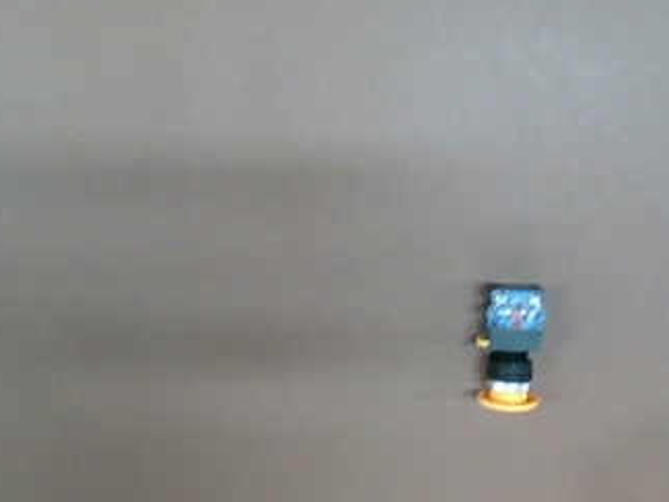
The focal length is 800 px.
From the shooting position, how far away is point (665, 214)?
1.597ft

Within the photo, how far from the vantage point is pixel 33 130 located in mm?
510

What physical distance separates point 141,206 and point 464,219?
20.2cm

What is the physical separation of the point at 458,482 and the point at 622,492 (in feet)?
0.37

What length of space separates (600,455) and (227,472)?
0.829 feet

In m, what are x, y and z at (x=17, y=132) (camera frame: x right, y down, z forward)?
(-0.192, -0.071, 0.511)

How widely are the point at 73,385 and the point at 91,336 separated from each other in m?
0.04

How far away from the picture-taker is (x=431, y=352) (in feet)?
1.69

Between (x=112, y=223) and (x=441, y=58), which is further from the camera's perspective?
(x=112, y=223)

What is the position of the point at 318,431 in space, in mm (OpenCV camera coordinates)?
(-11, 121, 527)

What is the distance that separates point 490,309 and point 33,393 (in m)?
0.31

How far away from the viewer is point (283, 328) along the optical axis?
51.8 cm

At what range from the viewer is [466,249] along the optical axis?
0.50 metres

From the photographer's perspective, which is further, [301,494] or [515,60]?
[301,494]

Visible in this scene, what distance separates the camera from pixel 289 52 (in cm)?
49.1

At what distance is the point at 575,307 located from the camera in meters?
0.50

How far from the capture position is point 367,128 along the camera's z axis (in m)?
0.49

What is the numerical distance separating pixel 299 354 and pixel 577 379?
183mm

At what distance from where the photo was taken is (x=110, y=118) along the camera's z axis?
1.658 ft

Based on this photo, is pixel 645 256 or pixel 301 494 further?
pixel 301 494

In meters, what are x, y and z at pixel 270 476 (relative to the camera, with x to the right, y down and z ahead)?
(-0.043, 0.153, 0.535)
